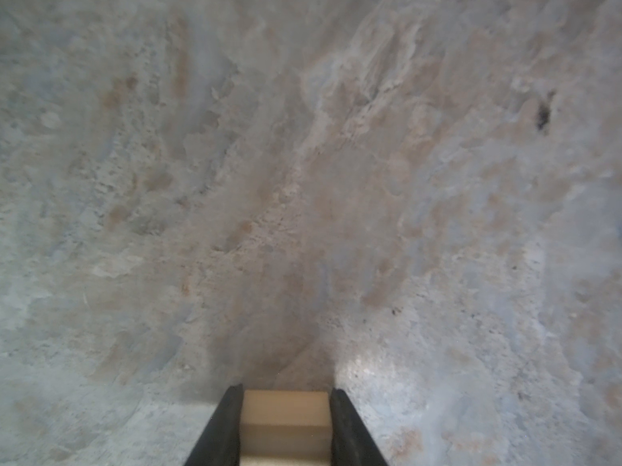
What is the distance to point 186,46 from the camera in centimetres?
7.6

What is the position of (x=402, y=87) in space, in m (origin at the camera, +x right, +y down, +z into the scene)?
(0.026, -0.040, 0.085)

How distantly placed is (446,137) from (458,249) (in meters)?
0.034

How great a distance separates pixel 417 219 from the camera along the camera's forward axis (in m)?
0.092

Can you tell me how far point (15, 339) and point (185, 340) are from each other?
60mm

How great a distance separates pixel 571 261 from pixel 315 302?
87mm

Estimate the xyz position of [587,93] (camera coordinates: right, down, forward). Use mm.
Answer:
(81, -38, 92)

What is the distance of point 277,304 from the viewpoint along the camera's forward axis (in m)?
0.091

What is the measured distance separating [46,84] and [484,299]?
152 millimetres

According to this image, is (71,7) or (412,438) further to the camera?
(412,438)

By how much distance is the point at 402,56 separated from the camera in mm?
84

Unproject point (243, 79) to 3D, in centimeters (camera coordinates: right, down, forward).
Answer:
(-2.0, -4.2, 7.9)

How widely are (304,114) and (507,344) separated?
0.338 feet

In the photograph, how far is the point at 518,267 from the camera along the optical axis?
99mm

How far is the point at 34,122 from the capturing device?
0.073 meters

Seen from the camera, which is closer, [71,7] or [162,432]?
[71,7]

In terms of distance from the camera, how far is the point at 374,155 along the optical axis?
87 millimetres

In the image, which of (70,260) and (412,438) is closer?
(70,260)

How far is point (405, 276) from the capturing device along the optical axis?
9.5 centimetres

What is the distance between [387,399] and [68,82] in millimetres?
143

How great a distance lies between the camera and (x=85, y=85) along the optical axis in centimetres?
7.4
